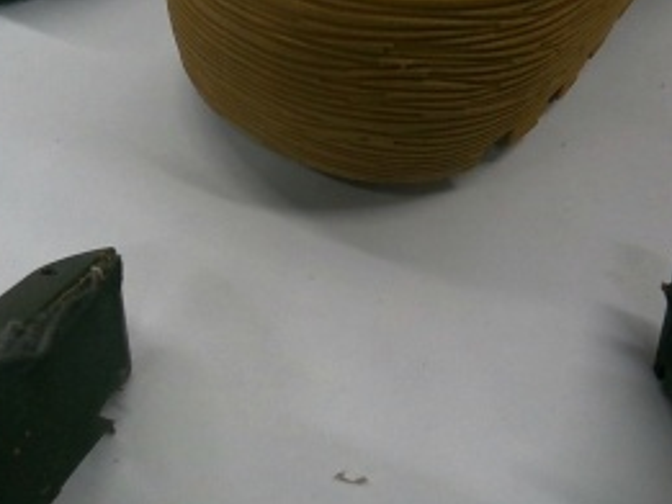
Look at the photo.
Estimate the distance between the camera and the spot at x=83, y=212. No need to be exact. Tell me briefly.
About 0.12 m from the camera.
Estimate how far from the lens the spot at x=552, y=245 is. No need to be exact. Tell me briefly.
The camera is 0.11 m from the spot at x=552, y=245.
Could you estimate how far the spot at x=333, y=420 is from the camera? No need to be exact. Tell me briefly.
About 0.09 m.
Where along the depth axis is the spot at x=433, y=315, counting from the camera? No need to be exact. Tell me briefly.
Approximately 0.10 m.
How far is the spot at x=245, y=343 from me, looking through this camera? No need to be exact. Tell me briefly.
Depth: 0.10 m.
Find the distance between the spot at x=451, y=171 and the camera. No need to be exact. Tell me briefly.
I'd estimate 0.11 m.
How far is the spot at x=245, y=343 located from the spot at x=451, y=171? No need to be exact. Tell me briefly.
The distance is about 0.05 m.
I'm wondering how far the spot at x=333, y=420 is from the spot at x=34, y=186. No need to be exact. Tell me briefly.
It comes to 0.08 m.
